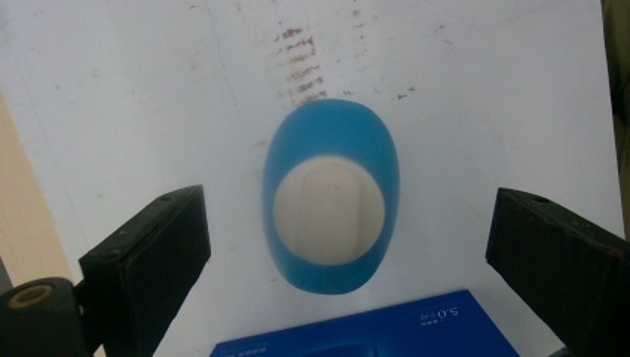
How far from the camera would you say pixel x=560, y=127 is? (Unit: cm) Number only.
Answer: 25.3
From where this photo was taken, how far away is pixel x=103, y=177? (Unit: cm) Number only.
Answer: 27.6
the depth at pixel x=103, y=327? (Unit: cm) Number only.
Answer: 6.2
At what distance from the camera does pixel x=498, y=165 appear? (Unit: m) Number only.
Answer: 0.260
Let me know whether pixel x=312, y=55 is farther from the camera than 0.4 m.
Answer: No.
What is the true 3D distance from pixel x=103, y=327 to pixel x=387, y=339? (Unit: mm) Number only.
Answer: 227
